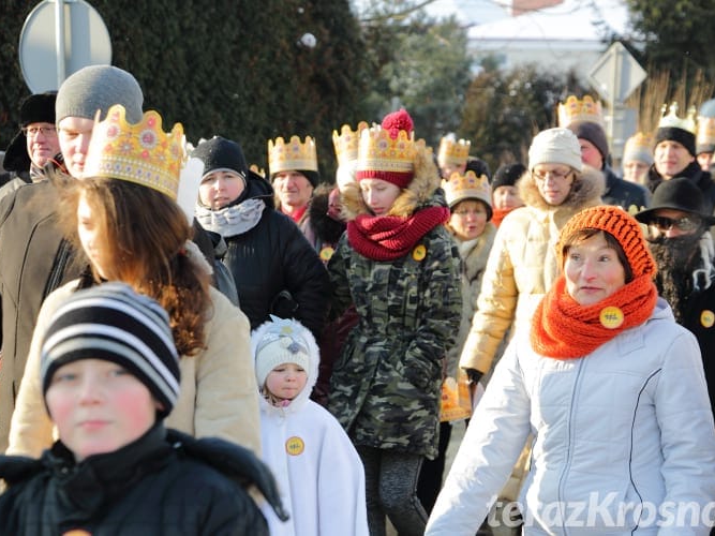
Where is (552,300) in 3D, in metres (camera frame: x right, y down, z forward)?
(0.72, 0.12, 4.98)

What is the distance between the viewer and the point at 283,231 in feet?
22.2

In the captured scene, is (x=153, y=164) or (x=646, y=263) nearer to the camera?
(x=153, y=164)

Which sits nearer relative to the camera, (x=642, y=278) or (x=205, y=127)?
(x=642, y=278)

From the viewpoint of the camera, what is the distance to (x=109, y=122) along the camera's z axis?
389 centimetres

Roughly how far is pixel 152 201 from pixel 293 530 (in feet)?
6.76

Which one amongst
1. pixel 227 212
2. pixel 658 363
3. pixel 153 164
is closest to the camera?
pixel 153 164

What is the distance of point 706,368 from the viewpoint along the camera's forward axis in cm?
627

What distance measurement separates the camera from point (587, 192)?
24.1ft

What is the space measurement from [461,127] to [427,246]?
31693 millimetres

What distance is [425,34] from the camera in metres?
43.0

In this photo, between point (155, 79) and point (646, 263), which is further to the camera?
point (155, 79)

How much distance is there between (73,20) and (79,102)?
444cm

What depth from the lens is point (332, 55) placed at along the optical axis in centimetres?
1947

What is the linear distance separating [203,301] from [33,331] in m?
0.80

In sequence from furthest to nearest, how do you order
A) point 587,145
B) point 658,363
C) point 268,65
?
point 268,65 → point 587,145 → point 658,363

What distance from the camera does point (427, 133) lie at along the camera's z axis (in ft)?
149

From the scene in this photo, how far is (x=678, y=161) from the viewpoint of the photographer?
10.2 m

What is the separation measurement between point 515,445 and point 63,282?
1.75m

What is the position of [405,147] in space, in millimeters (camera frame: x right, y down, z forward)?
(251, -627, 7048)

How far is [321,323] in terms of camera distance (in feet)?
22.2

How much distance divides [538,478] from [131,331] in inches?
89.1

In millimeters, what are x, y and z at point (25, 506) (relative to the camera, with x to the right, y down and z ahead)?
(-703, 505, 2879)
